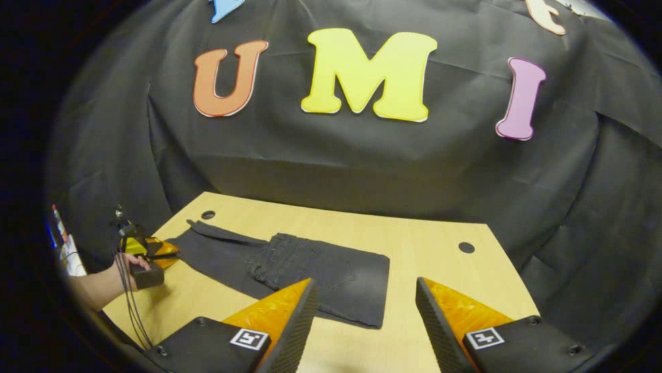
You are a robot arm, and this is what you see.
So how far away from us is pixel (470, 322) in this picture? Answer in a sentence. Relative to the camera, pixel (470, 322) sits at a depth of 6.9 cm.
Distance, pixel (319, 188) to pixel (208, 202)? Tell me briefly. Straight-line distance, pixel (319, 188) to pixel (208, 202): 46.1 cm.
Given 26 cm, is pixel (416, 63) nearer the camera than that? nope
